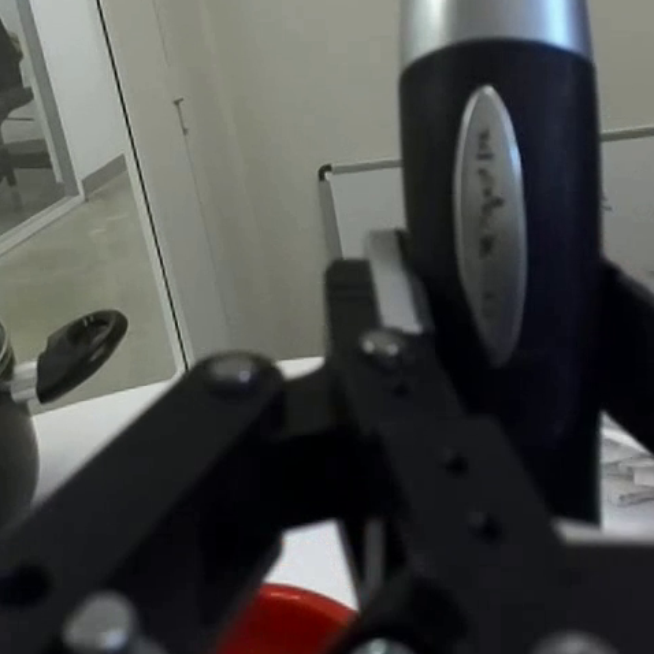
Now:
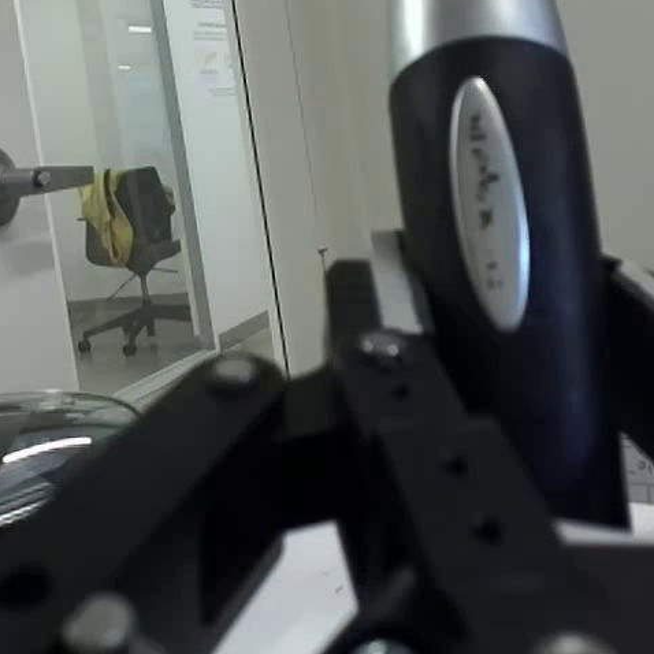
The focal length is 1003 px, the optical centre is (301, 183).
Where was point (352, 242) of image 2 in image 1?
[208, 89]
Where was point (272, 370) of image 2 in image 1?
on the gripper
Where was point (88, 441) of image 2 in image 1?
out of view
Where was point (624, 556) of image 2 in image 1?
on the gripper
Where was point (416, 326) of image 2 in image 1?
on the gripper
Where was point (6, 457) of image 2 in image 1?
out of view
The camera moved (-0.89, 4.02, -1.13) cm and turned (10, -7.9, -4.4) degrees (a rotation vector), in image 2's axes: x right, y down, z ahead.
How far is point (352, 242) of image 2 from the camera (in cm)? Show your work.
Same point in image 1: (208, 89)
Lens distortion: small
With the camera's turn undone = (208, 89) rotated by (-10, 7.9, 4.4) degrees = (348, 263)
Disparity in y = 263 − 242 = 21 px
Pixels from centre = 263 − 183 = 80 px
Depth = (focal length × move down − pixels from centre × move ahead) / disparity = (1003 × 4.02 − 80 × (-1.13)) / 21 = (4032.06 − (-90.4)) / 21 = 4122.46 / 21 = 196.3 cm
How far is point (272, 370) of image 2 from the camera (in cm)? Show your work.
Same point in image 1: it moves with the camera, so can't triangulate
Estimated depth ≈ 12.1 cm
